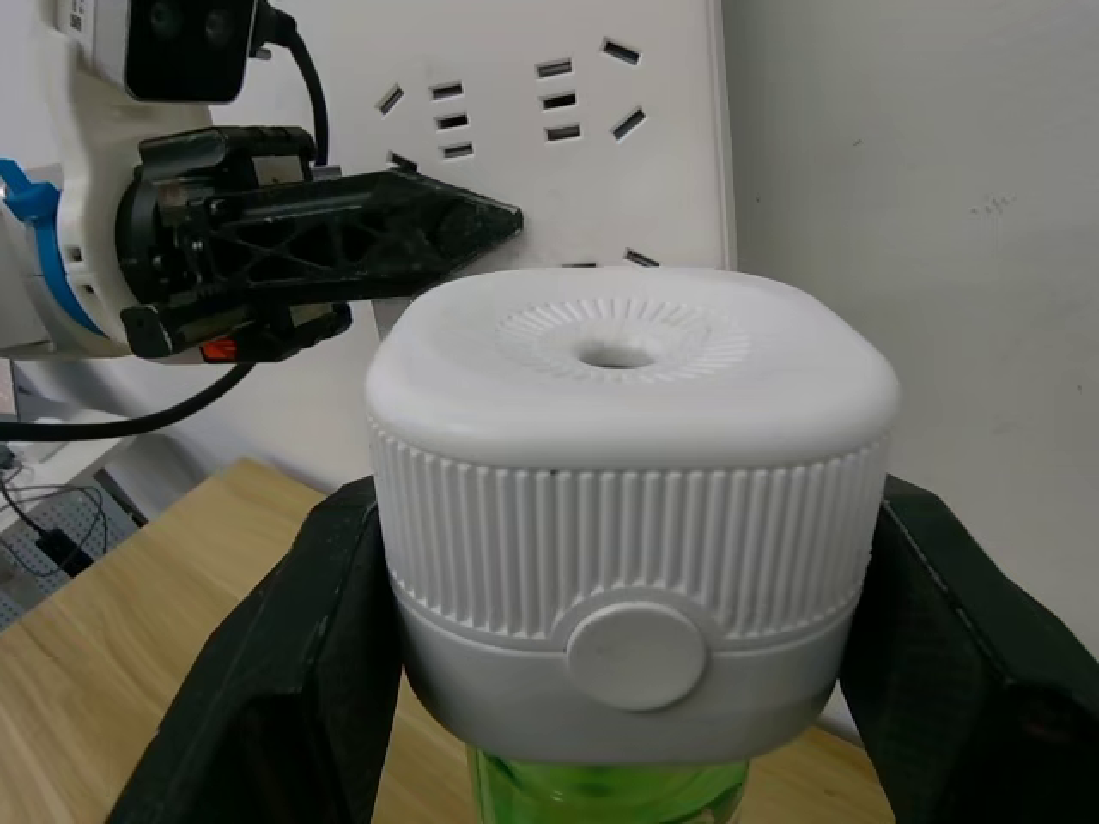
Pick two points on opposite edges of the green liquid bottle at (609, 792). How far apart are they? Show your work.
True span: about 3.5 cm
Opposite edges: (472, 785), (740, 800)
Span in the image = sqrt((740 - 472)^2 + (800 - 785)^2) = 268 px
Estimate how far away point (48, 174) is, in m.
0.18
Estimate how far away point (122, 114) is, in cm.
16.7
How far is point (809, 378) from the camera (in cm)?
6.5
